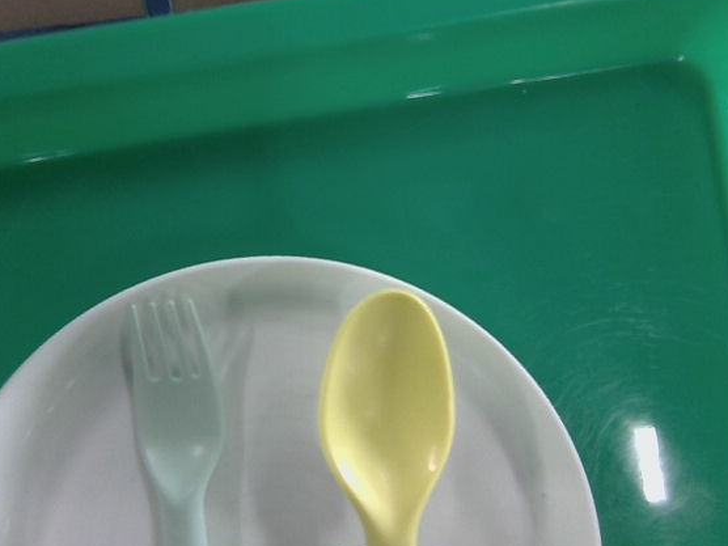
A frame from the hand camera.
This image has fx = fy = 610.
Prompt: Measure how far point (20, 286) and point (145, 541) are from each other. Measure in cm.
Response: ~8.7 cm

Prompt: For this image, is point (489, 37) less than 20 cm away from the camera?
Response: yes

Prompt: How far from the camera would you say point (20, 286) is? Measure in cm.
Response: ~18.5 cm

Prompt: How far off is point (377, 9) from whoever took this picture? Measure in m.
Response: ~0.160 m

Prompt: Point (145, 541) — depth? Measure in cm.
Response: ~18.2 cm

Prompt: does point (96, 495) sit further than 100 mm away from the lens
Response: yes

